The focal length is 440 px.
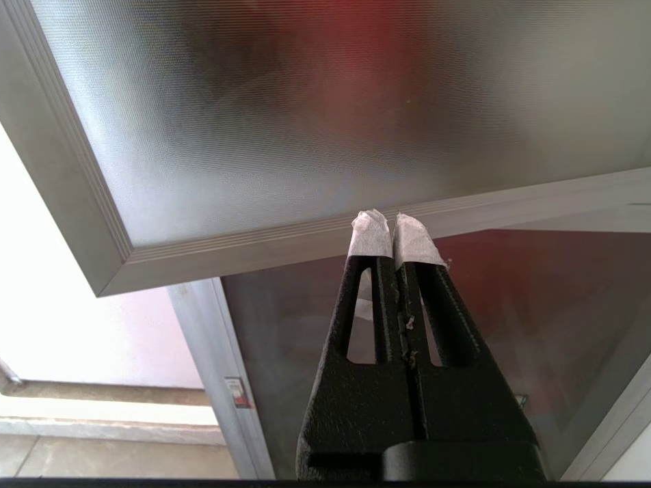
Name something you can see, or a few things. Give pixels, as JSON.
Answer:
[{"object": "door", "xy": [392, 121]}]

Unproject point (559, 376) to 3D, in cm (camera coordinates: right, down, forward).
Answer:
(30.1, 17.2, 55.3)

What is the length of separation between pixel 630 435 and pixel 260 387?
0.54 m

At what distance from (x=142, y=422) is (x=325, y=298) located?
896mm

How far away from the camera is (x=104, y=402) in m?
1.10

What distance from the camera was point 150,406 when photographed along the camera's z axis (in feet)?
3.61

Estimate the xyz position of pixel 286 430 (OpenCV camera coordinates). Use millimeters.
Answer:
(-64, 306, 731)

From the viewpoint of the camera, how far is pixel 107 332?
96.7cm

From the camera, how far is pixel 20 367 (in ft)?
3.60

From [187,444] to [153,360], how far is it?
330 millimetres

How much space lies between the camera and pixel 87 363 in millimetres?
1056

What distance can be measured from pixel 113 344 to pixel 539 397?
854 millimetres

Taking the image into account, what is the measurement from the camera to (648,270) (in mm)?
419

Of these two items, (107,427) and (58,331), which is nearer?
(58,331)

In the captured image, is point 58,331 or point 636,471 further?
point 58,331

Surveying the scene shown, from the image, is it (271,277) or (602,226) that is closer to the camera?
(602,226)

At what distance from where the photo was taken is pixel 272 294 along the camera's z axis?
20.35 inches

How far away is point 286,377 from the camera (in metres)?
0.63
